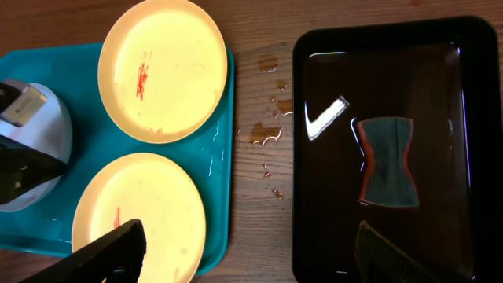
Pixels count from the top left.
Prompt: how far is the top plate at pixel (x=163, y=65) off the gripper centerline, left or right (m)?
Response: Left 0.118 meters.

Prompt: Advance the TCP 0.3 meters along its approach direction: would it remain short of the small plate at pixel (x=142, y=189)? Return a boolean.
Response: False

Prompt: The small plate at pixel (x=142, y=189), left or right of the fingertips, and how much (m)?
Response: Left 0.142 meters.

Prompt: Approach-axis distance from fingertips to the top plate at pixel (x=163, y=65), please. (Unit: m)
Response: 0.282 meters.

